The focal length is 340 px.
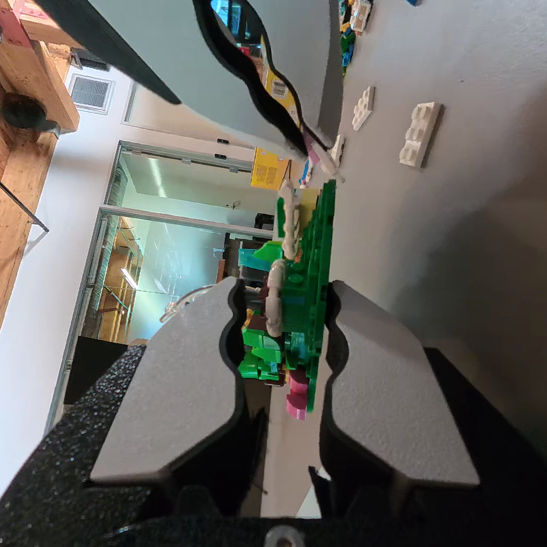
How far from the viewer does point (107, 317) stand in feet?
13.13

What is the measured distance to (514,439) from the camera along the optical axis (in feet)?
0.21

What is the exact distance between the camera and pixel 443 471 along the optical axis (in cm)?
5.9

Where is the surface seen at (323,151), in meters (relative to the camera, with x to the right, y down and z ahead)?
(0.022, -0.051, 0.154)

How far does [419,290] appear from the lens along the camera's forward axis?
0.444 feet

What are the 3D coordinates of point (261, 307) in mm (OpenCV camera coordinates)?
(-4, 14, 128)

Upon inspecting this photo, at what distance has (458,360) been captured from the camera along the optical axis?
105mm

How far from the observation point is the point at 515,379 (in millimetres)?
83

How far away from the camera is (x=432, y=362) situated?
8.5 cm

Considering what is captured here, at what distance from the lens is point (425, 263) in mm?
134

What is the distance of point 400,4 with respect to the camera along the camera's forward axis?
210 millimetres

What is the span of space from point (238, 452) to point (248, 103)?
117 mm

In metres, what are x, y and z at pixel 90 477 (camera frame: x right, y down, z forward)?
(-0.033, 0.037, 0.059)
